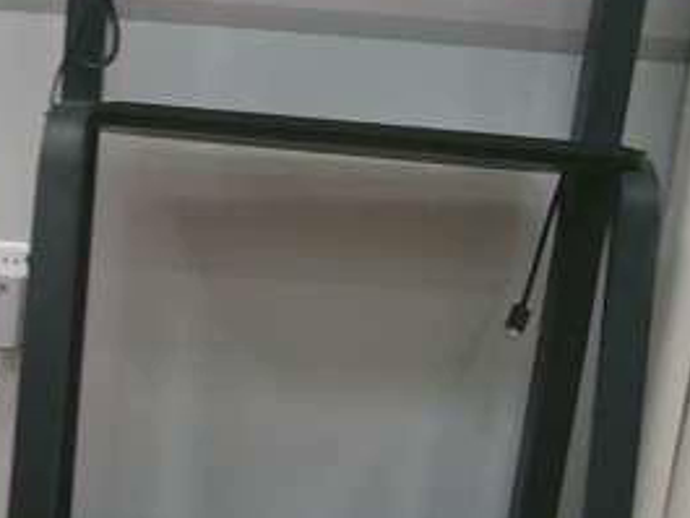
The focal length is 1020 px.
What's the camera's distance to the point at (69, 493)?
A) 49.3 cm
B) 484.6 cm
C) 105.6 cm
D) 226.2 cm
C) 105.6 cm
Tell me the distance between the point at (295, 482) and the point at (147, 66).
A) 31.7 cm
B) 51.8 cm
B) 51.8 cm
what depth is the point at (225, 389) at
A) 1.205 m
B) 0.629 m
A) 1.205 m
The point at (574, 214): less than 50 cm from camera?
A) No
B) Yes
A) No
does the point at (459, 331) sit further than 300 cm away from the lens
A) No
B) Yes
A) No
